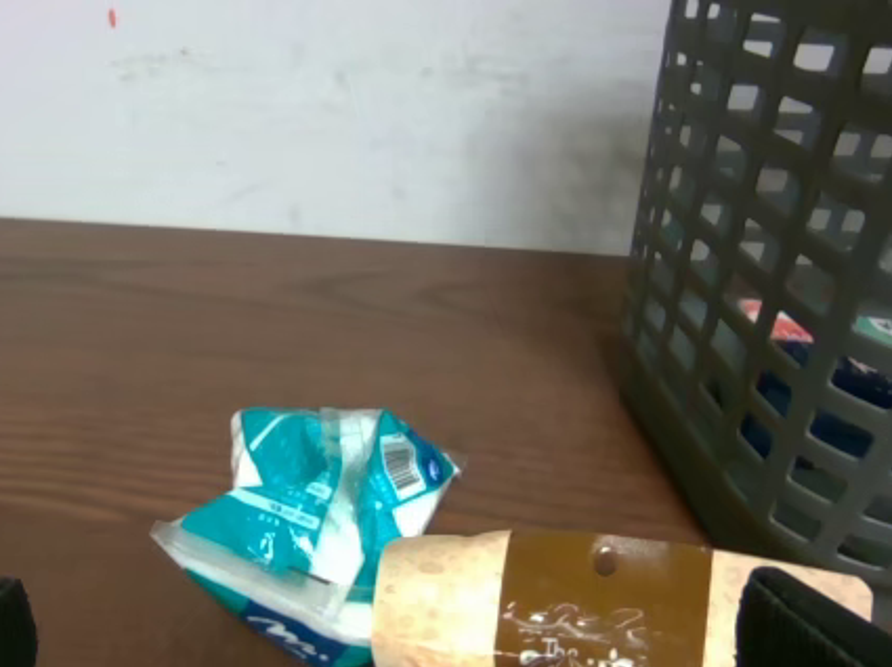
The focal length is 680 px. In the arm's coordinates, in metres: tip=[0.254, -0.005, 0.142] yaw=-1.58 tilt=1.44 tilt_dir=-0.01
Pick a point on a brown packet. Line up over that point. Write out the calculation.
Brown packet: pixel (553, 640)
Going straight down, the gripper lands: below the image
Offset right in the image ≈ 0.073 m
Offset up in the image ≈ 0.080 m
Image right, in the arm's axes = (cos(yaw), sin(yaw)) = (cos(-1.58), sin(-1.58)) = (-0.009, -1.000)
Image up, in the arm's axes = (-sin(yaw), cos(yaw)) = (1.000, -0.009)
Move = offset right × image right + offset up × image up = 0.073 × (-0.009, -1.000) + 0.080 × (1.000, -0.009) = (0.079, -0.074) m
Target = tip + move = (0.254, -0.005) + (0.079, -0.074) = (0.333, -0.079) m
Length of the move = √(0.079² + (-0.074)²) = 0.108 m
Already lined up (within 0.02 m)? 0.108 ≥ 0.02, so no
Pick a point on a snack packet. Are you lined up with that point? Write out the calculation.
Snack packet: pixel (343, 479)
Going straight down, the gripper lands: below the image
Offset right in the image ≈ 0.002 m
Offset up in the image ≈ 0.142 m
Image right, in the arm's axes = (cos(yaw), sin(yaw)) = (cos(-1.58), sin(-1.58)) = (-0.009, -1.000)
Image up, in the arm's axes = (-sin(yaw), cos(yaw)) = (1.000, -0.009)
Move = offset right × image right + offset up × image up = 0.002 × (-0.009, -1.000) + 0.142 × (1.000, -0.009) = (0.142, -0.003) m
Target = tip + move = (0.254, -0.005) + (0.142, -0.003) = (0.396, -0.008) m
Length of the move = √(0.142² + (-0.003)²) = 0.142 m
Lined up (within 0.02 m)? 0.142 ≥ 0.02, so no
